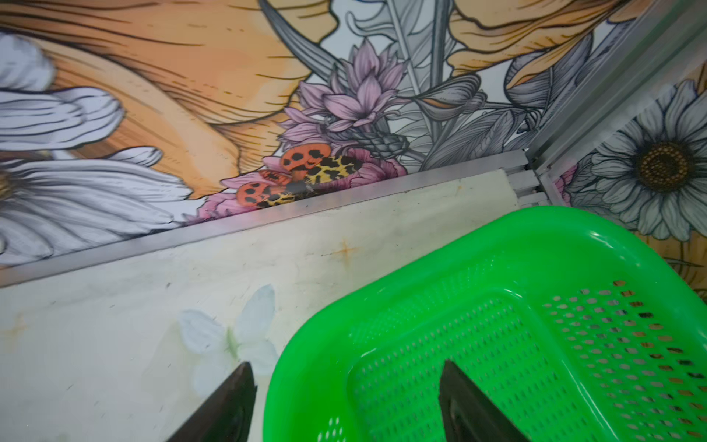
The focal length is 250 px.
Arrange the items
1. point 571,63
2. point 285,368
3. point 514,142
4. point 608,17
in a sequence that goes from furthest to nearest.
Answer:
1. point 514,142
2. point 571,63
3. point 608,17
4. point 285,368

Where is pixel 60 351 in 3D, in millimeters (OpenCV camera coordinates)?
(-312, 122, 268)

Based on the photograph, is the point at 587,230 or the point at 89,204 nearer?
the point at 587,230

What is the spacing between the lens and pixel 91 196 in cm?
24.5

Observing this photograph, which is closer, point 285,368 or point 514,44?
point 285,368

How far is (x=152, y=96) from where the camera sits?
0.563ft

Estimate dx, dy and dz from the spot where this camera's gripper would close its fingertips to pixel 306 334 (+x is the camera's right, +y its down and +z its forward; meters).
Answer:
(-0.027, 0.013, 0.068)

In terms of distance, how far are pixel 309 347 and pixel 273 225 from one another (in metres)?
0.166

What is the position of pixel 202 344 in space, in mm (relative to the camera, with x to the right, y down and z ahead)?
(-151, 110, 258)

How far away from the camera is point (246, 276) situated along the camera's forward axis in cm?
27.8

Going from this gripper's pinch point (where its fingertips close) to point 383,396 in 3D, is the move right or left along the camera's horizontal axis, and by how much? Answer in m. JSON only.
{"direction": "right", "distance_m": 0.033}

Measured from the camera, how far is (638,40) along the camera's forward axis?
19.1 cm

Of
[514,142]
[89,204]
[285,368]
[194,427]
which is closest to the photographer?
[194,427]

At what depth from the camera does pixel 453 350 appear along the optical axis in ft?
0.769

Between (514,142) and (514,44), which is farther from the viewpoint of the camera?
(514,142)

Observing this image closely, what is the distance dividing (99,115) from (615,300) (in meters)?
0.387

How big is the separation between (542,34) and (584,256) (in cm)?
16.0

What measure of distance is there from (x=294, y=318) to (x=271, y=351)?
3.6 cm

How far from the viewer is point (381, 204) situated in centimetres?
29.2

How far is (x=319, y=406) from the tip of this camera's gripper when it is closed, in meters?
0.110

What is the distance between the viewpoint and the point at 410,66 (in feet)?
0.630

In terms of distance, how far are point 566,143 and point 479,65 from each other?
0.528 feet

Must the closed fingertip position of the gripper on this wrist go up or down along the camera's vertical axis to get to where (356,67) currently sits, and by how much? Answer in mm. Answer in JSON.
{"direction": "up", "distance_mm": 164}

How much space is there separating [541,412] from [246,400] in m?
0.259

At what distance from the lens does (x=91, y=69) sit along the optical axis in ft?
0.493

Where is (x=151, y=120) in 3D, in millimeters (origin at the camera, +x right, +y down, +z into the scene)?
(-148, -78, 188)

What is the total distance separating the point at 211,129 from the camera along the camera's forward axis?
20.5cm
